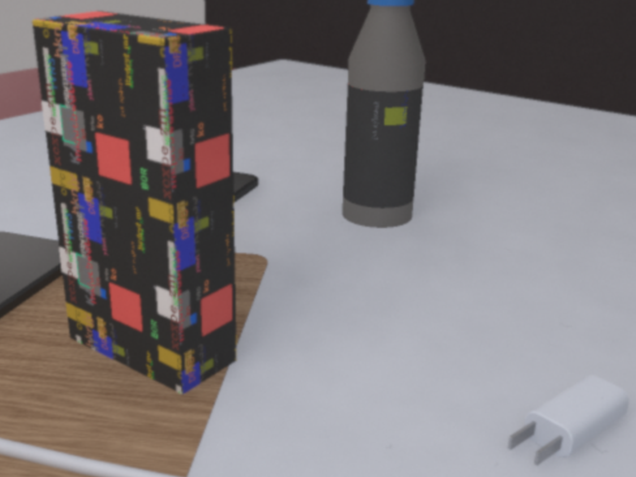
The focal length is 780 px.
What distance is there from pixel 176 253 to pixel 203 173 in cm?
3.6

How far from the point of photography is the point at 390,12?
0.518 metres

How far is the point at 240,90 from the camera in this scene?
37.82 inches

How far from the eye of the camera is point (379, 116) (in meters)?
0.532

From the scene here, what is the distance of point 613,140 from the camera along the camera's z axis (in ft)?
2.586

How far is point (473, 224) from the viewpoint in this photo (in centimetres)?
57.3

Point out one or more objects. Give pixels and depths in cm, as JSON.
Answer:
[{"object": "box", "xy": [144, 188], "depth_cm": 33.3}, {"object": "bottle", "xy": [383, 111], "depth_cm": 53.0}]

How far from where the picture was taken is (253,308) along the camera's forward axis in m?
0.446

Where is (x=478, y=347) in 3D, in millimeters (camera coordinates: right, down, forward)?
(84, 57, 414)

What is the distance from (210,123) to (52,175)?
0.091 meters

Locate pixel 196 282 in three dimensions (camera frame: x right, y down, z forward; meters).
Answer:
(-0.055, 0.020, 0.350)

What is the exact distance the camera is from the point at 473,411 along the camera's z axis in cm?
36.2

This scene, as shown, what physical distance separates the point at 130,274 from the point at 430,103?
0.622 meters

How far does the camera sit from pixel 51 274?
0.462m
